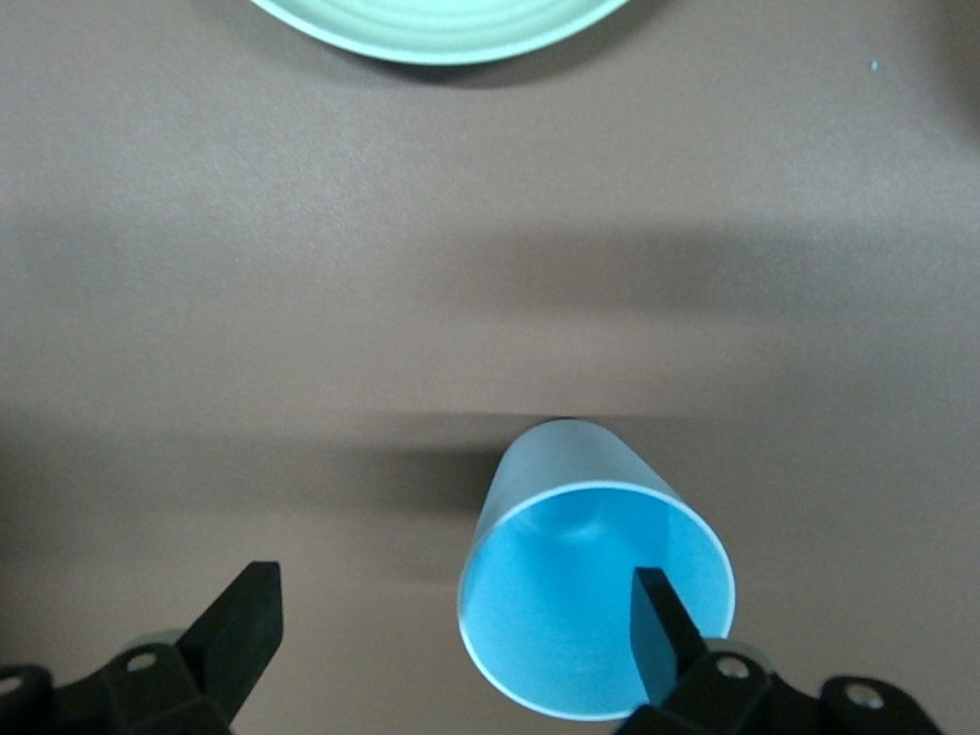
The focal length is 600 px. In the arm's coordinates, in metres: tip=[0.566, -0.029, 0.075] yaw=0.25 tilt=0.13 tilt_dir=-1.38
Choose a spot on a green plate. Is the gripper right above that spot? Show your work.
Green plate: pixel (446, 23)
Going straight down, the gripper lands at: (459, 584)
Gap right in the picture ≈ -0.003 m
Gap up in the picture ≈ 0.167 m
Picture right, in the arm's axes = (cos(yaw), sin(yaw)) = (cos(0.25), sin(0.25)) = (0.969, 0.247)
Picture up, in the arm's axes = (-sin(yaw), cos(yaw)) = (-0.247, 0.969)
Move = gap right * picture right + gap up * picture up = -0.003 * (0.969, 0.247) + 0.167 * (-0.247, 0.969) = (-0.044, 0.161) m
New position = tip + move = (0.566, -0.029) + (-0.044, 0.161) = (0.522, 0.132) m
Length of the move = sqrt((-0.044)^2 + 0.161^2) = 0.167 m
Lined up (within 0.02 m)? 0.167 >= 0.02, so no
